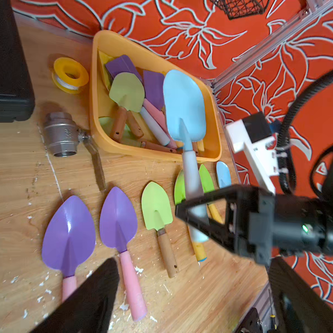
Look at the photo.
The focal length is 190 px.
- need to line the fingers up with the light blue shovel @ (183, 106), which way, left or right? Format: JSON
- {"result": "left"}
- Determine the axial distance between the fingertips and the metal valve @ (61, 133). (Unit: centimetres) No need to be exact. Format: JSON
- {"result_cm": 22}
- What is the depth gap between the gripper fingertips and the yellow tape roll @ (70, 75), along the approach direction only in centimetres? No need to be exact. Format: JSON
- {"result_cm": 34}
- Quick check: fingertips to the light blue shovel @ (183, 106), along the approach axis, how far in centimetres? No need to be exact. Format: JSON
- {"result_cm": 19}
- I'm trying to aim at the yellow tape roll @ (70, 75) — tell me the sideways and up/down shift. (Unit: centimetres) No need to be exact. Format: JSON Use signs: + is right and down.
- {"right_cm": -24, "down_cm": -6}
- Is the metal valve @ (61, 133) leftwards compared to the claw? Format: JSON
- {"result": true}
